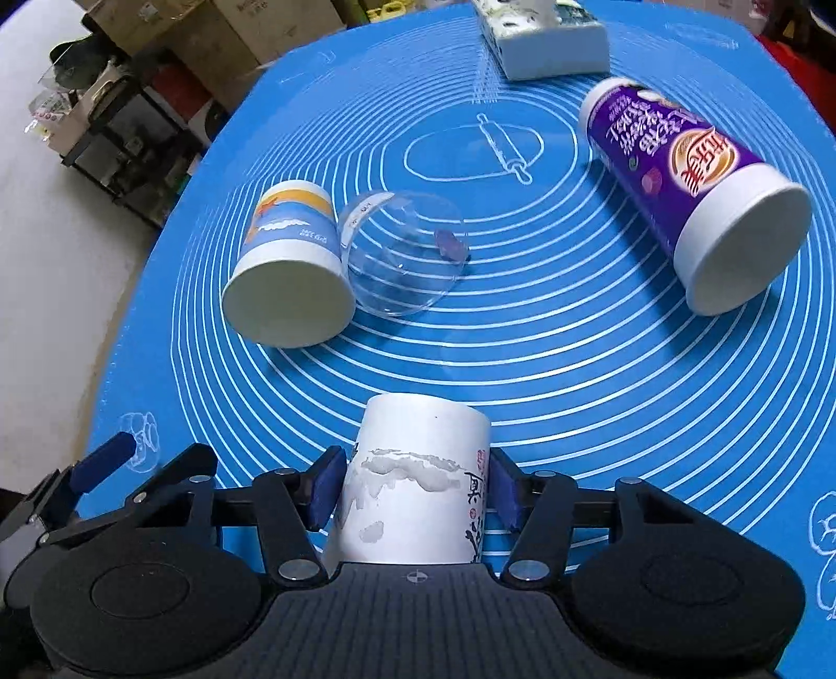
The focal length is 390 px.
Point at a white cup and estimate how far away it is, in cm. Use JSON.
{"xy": [418, 486], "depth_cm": 10.9}
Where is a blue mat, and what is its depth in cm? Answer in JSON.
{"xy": [522, 365], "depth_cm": 17.6}
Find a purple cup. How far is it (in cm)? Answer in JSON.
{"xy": [695, 198], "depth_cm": 10.9}
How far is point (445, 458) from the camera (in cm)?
11.4
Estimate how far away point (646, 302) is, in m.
0.164
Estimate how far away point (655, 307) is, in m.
0.162
